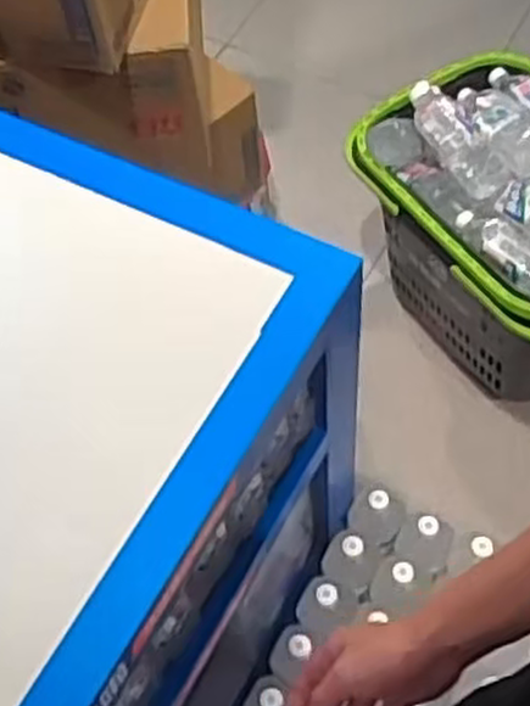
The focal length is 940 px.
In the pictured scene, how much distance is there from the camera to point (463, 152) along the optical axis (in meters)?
1.34

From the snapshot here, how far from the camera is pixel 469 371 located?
1632 mm

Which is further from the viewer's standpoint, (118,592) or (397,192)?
(397,192)

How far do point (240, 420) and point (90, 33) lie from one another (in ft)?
1.86

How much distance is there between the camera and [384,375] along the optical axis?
1634 mm

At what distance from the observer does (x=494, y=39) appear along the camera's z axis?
7.193 feet

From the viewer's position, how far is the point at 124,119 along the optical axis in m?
1.30

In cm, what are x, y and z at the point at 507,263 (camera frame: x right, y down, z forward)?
(33.9, -12.5, 129.6)

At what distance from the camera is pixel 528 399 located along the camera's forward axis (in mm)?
1588

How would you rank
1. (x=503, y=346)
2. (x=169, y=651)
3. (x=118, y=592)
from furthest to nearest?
(x=503, y=346)
(x=169, y=651)
(x=118, y=592)

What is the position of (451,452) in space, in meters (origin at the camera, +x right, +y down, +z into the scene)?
(0.316, 0.168, 1.581)

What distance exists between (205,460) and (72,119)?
2.172 ft

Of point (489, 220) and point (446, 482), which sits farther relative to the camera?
point (446, 482)

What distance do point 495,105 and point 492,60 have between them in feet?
0.45

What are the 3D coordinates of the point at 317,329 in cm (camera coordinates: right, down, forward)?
(4.9, -2.2, 86.5)

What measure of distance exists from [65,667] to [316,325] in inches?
14.29

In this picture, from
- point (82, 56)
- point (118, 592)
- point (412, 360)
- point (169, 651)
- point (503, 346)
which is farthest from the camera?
point (412, 360)

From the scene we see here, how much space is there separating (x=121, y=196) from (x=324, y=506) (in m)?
0.60

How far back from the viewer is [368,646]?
66.9 cm

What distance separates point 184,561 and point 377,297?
1020 millimetres

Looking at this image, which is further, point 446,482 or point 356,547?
point 446,482

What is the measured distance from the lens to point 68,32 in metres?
1.11

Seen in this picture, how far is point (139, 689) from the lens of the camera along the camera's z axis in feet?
3.00
